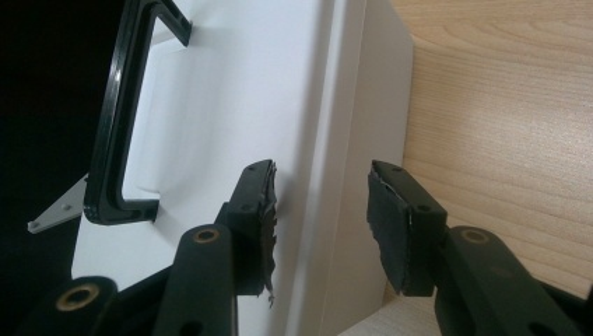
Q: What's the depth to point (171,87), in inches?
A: Approximately 6.6 inches.
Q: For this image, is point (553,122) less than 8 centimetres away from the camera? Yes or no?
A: No.
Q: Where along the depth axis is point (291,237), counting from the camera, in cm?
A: Approximately 11.4 centimetres.
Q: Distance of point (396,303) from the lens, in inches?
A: Approximately 8.6 inches.
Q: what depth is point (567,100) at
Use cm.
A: Approximately 17.7 centimetres.
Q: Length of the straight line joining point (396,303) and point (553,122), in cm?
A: Approximately 15.3 centimetres.
